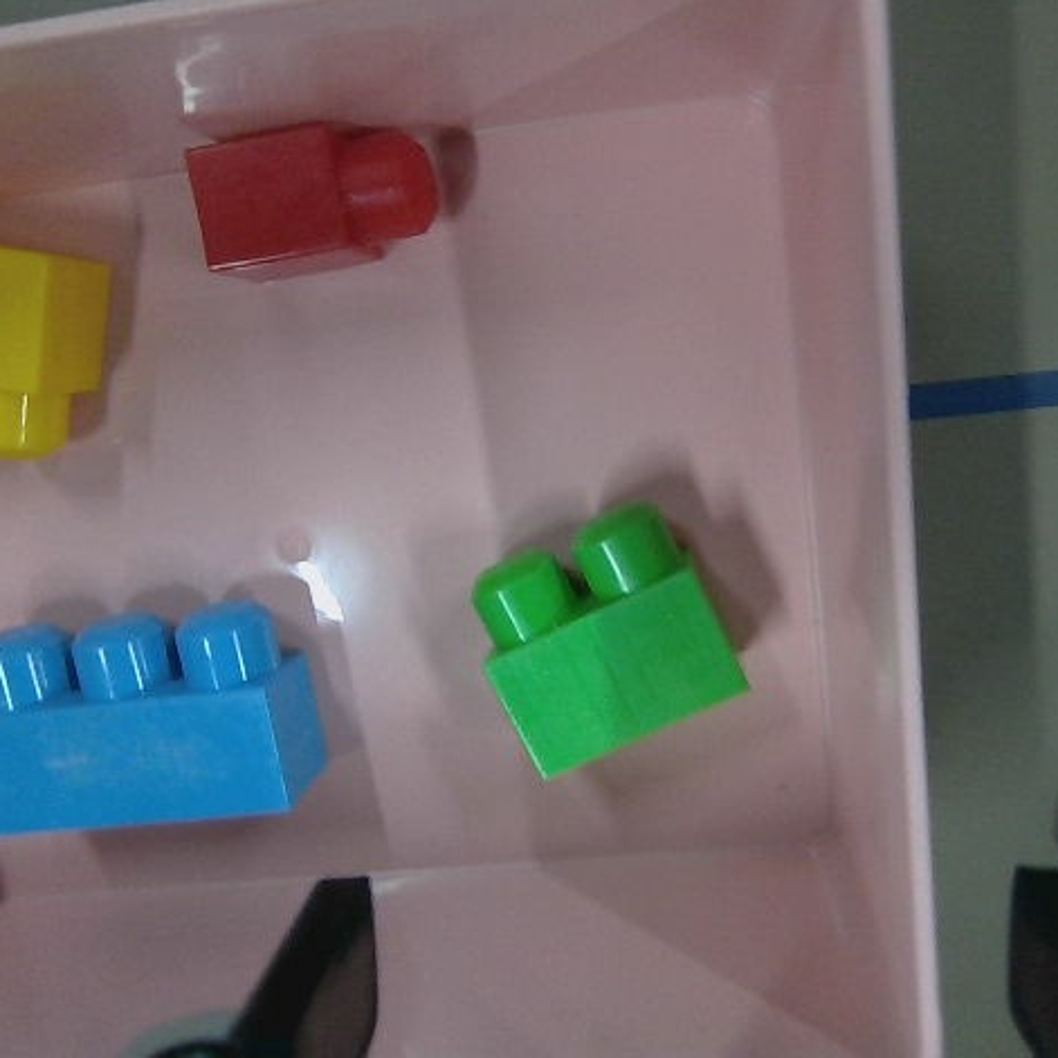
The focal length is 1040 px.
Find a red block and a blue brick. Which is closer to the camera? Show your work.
Red block: at (297, 198), depth ≈ 25.7 cm
Blue brick: at (133, 722), depth ≈ 29.3 cm
Depths: 25.7 < 29.3
Answer: red block
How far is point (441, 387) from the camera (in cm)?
30.0
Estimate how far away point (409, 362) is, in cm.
30.0
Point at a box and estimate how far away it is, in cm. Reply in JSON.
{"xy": [645, 306], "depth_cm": 29.2}
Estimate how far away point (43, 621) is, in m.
0.324
